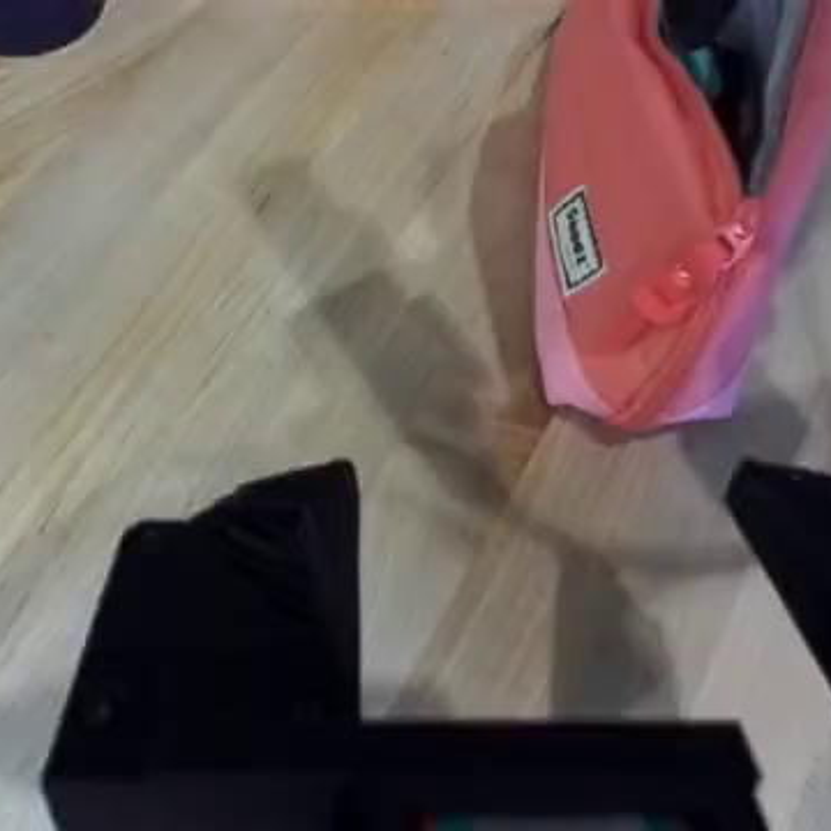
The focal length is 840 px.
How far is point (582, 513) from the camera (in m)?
0.32
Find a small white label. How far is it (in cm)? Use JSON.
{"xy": [575, 241], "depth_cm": 31.0}
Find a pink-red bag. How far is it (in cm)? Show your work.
Location: (663, 243)
Edge pixels: (541, 200), (797, 219)
Size in the image = √((797 − 541)² + (219 − 200)²) = 257 px
Actual size ≈ 9.0 cm
Distance = focal length × actual size ÷ size in the image = 840 × 9.0 ÷ 257 = 29.4 cm
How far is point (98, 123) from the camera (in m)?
0.35
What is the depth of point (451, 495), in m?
0.31
